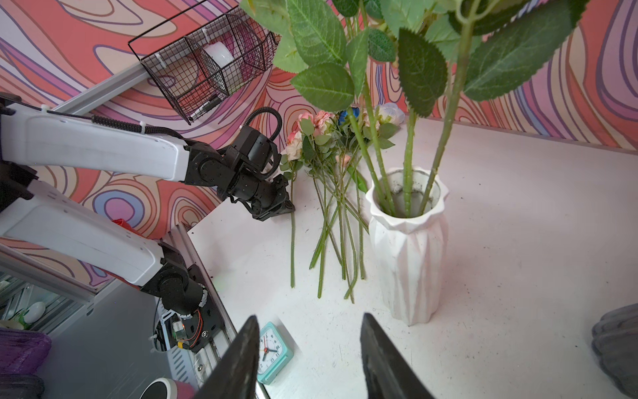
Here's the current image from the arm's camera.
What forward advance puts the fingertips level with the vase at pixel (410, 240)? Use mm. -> 106
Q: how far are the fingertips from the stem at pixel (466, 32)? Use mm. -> 143
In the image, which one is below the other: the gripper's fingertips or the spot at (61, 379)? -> the spot at (61, 379)
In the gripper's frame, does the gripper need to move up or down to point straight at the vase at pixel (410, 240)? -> down
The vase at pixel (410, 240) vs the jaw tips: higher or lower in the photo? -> higher
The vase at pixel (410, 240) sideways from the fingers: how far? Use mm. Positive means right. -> 100
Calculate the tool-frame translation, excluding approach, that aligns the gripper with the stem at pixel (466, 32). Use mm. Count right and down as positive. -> [75, -105]
